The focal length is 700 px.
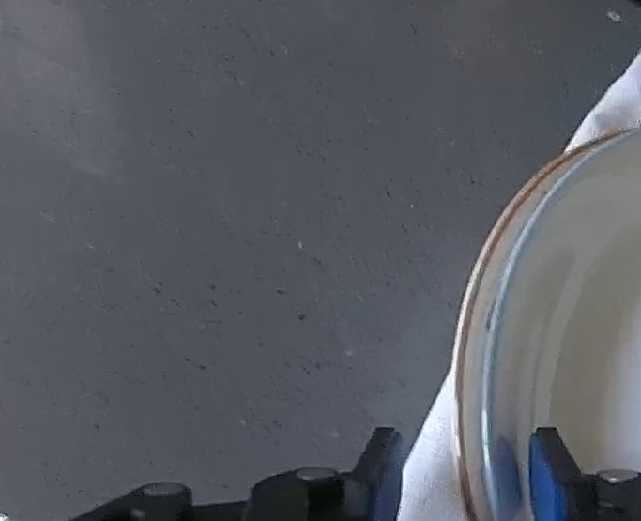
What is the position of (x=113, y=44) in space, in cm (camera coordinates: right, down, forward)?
(-7.4, -7.3, 22.6)

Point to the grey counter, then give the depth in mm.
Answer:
(100, 73), 221 mm

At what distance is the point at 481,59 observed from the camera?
254mm

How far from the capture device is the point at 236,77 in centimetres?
23.0

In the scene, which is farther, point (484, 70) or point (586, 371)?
point (484, 70)

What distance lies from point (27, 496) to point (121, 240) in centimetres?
7.7

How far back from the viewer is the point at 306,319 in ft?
0.66

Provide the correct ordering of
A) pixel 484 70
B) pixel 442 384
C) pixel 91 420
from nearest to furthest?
pixel 91 420, pixel 442 384, pixel 484 70

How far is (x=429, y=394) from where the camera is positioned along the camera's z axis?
0.20m

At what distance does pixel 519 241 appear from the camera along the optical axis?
171 mm

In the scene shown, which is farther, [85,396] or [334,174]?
[334,174]

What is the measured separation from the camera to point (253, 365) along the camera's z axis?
0.636 ft

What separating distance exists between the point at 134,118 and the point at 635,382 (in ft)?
0.57

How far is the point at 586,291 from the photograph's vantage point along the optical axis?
19.2cm

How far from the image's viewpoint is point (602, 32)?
0.905 ft

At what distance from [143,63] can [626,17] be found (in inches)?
8.28

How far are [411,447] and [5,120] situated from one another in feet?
0.53

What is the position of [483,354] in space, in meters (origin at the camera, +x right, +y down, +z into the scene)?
(0.038, 0.022, 0.161)
